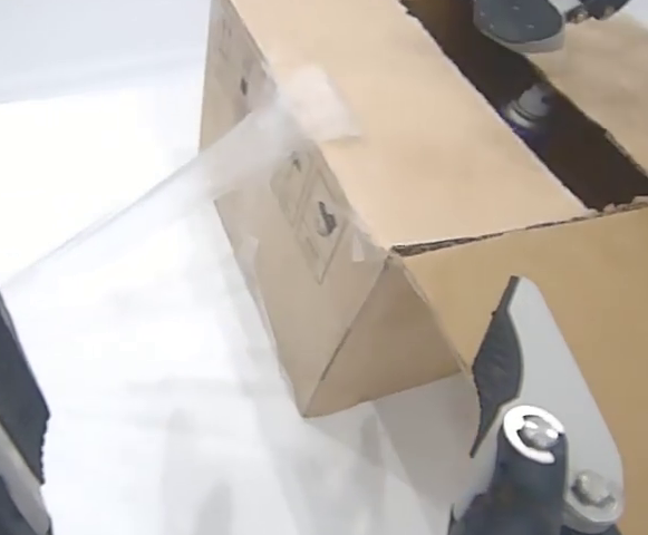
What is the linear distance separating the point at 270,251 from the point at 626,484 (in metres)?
0.206

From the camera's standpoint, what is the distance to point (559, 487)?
8.5cm

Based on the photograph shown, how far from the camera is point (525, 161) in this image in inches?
10.14

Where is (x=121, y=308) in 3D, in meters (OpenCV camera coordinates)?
(-0.136, 0.028, 0.346)

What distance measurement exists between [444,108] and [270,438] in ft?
0.678

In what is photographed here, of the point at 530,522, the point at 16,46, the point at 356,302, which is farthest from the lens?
the point at 16,46

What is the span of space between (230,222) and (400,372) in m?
0.159

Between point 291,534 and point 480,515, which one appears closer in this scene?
point 480,515

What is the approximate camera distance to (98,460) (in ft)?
0.936

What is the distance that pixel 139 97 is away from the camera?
47.4 centimetres

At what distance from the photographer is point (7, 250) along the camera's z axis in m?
0.350

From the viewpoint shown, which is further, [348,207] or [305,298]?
[305,298]

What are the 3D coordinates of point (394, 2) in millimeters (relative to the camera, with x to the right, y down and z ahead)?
(44, -165, 337)

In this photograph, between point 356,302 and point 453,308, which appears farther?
point 356,302

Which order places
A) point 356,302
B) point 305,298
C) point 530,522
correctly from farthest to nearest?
point 305,298 → point 356,302 → point 530,522

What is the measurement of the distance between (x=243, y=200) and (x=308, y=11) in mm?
120

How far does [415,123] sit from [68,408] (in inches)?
9.81

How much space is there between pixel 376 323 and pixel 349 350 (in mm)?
24

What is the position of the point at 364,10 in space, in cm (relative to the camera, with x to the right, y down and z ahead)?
(2.4, -15.5, 32.4)

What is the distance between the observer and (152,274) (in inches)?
14.42

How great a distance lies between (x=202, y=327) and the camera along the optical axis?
0.352 metres

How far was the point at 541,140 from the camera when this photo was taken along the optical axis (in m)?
0.406

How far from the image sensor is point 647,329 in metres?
0.210
